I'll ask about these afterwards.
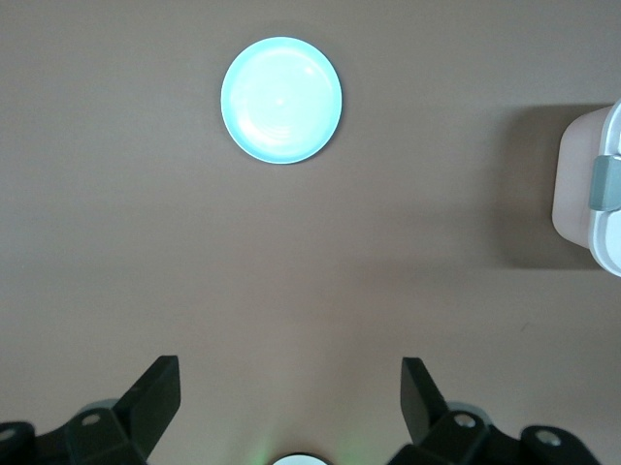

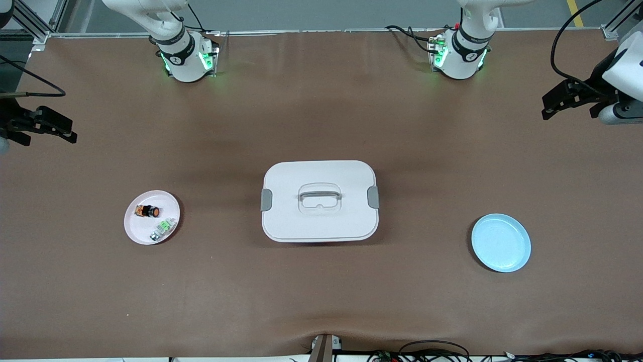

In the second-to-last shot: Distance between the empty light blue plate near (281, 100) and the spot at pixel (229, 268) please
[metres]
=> 0.288m
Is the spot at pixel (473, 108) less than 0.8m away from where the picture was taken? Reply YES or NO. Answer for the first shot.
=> YES
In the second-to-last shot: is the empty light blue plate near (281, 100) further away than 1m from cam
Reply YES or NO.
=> NO
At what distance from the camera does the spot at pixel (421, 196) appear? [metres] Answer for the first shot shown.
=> 0.602m
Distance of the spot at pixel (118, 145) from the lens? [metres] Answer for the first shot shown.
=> 0.611m
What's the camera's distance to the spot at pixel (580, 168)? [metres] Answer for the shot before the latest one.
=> 0.502m
